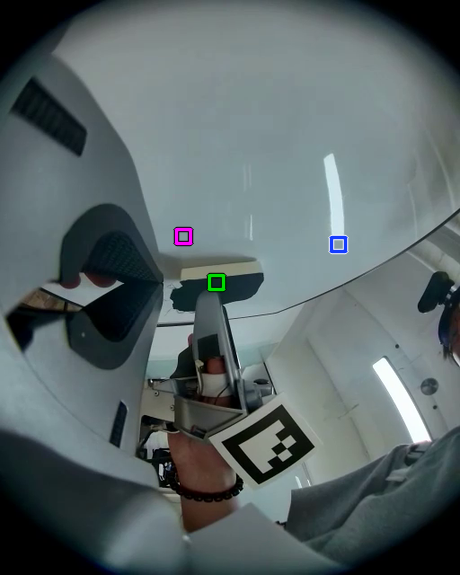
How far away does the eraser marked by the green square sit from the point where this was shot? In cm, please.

17.7

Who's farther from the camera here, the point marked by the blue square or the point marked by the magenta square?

point marked by the blue square

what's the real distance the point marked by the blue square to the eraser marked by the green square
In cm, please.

19.6

